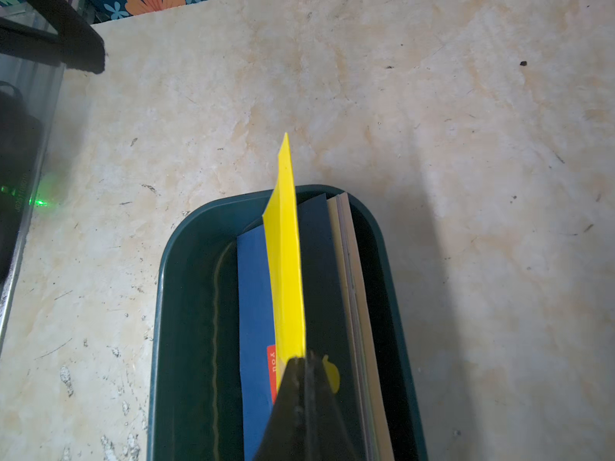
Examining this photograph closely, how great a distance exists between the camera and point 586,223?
239 mm

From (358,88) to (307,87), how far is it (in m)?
0.06

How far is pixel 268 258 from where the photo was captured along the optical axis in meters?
0.19

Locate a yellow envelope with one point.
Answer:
[286, 259]

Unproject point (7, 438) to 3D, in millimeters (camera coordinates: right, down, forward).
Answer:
(-271, 174, 226)

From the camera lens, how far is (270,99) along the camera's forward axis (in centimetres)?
29.7

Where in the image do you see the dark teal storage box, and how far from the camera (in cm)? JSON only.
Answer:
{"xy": [164, 279], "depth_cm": 17.2}

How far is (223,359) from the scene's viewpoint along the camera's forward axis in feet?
0.73

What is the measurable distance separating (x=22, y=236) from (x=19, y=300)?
67mm

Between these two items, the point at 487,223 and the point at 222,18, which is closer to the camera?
the point at 487,223

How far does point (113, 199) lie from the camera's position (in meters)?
0.28

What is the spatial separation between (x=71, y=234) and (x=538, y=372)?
0.46 metres

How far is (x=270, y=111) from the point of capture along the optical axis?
0.960 ft

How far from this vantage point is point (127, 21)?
13.84 inches

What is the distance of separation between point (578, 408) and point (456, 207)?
0.17 meters

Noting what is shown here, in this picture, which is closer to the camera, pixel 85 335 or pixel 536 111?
pixel 85 335

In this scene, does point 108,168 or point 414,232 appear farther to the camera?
point 108,168

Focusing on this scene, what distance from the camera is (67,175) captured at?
29.2 cm

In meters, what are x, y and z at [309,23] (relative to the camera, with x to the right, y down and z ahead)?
(0.002, -0.246, 0.323)
